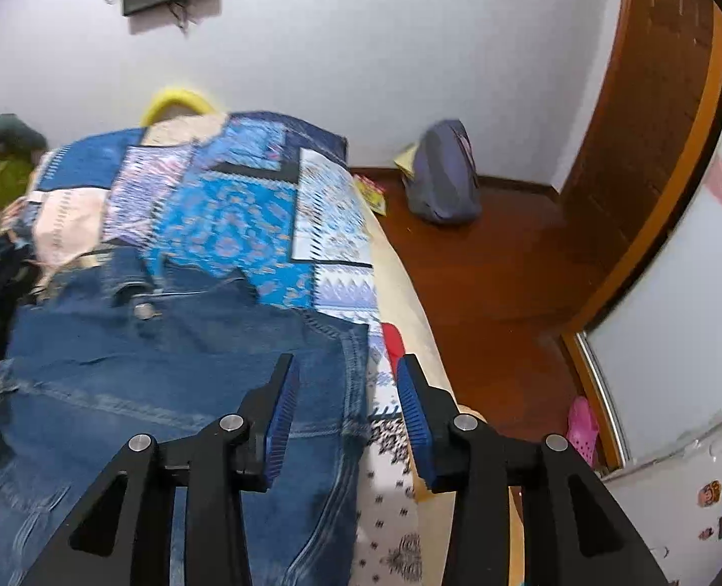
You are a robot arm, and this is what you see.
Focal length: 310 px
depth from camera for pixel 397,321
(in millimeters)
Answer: 434 mm from the camera.
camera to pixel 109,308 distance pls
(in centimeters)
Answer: The depth is 26.1 cm.
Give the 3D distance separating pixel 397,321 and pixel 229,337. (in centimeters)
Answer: Looks like 23.4 cm.
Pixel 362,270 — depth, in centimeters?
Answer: Close to 46.2 cm.
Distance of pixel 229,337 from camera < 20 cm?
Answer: no
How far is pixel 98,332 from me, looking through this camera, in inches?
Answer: Its depth is about 9.3 in.
